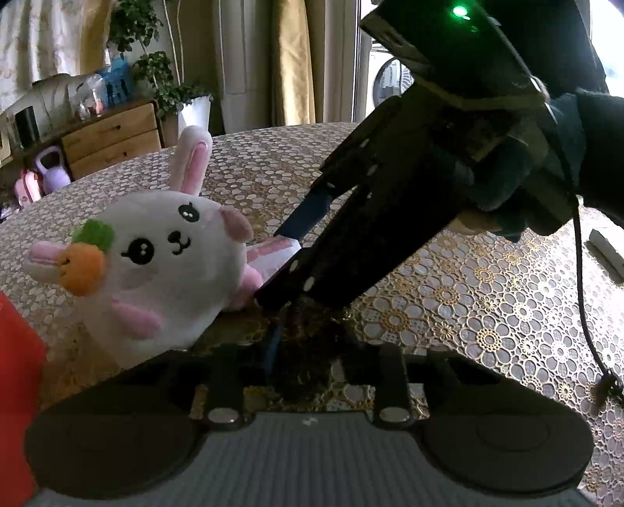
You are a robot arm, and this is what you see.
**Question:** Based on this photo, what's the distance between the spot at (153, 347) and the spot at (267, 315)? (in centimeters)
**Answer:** About 7.2 cm apart.

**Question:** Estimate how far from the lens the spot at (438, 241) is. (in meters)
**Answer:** 0.233 m.

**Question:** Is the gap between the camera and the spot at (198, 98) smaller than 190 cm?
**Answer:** yes

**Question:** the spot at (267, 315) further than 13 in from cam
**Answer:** no

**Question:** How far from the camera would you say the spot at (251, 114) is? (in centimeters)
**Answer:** Maybe 145.8 cm.

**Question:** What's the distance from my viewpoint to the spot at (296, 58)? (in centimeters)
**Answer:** Maybe 120.7 cm.

